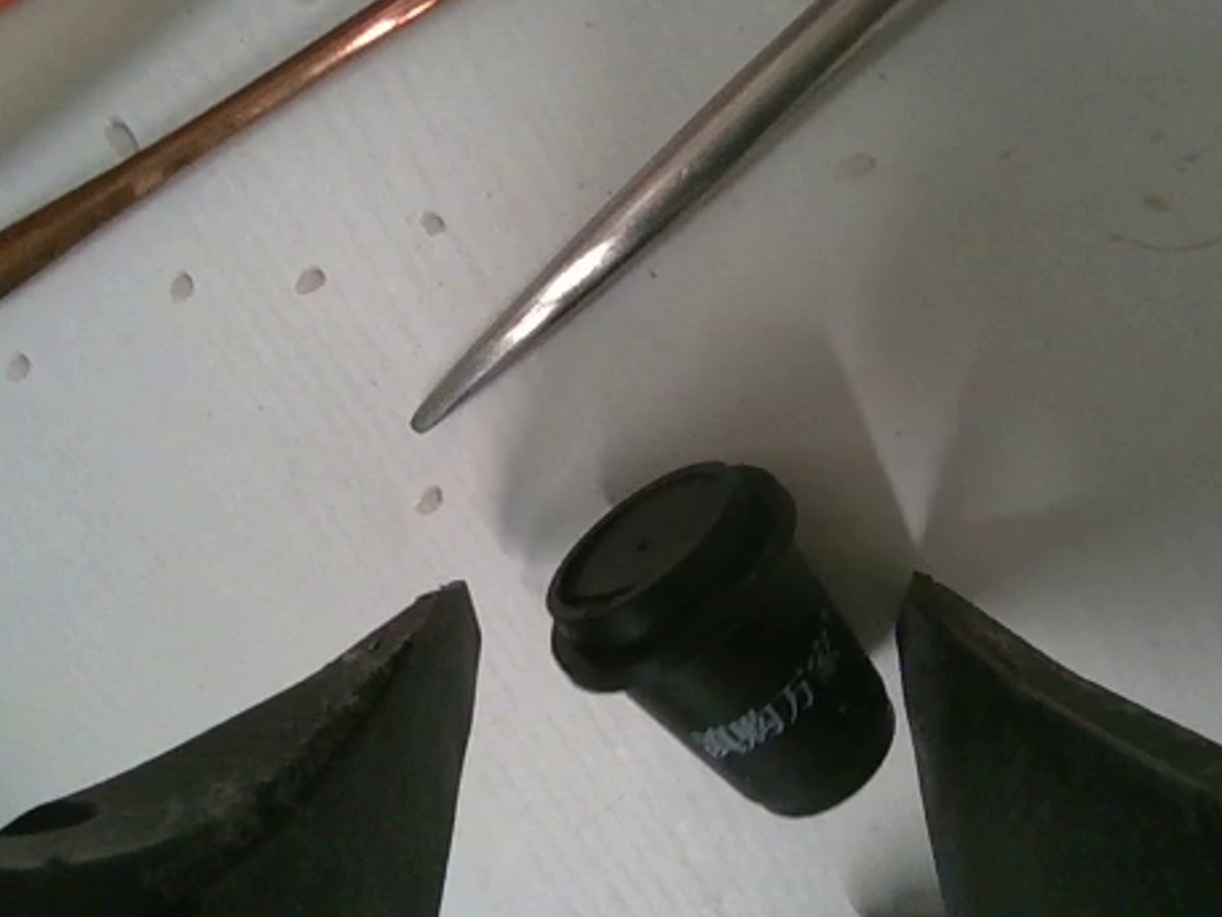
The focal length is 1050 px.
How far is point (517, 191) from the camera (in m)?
0.142
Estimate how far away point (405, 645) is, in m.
0.119
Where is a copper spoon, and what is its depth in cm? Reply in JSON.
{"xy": [375, 33], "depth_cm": 13.7}
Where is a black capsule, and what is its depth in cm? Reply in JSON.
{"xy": [723, 640], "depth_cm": 12.7}
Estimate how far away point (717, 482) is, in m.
0.140
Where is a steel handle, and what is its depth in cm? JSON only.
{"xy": [696, 153], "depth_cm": 13.3}
